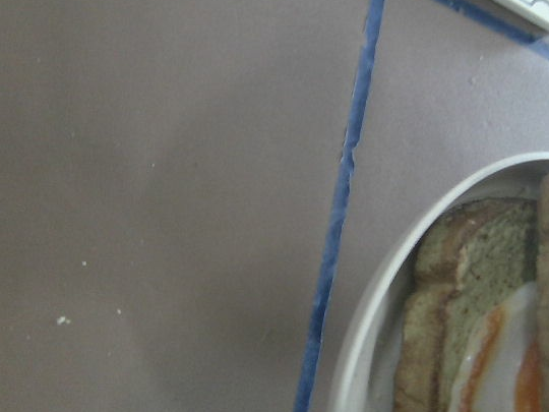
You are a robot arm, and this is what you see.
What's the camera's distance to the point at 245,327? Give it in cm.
Approximately 23.5 cm

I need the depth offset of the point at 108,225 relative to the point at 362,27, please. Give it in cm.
Approximately -4.8 cm

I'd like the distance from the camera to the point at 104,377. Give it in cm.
Approximately 20.9 cm

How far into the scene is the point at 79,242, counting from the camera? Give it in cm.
Approximately 20.2 cm

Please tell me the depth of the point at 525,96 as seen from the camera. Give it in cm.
Approximately 31.1 cm

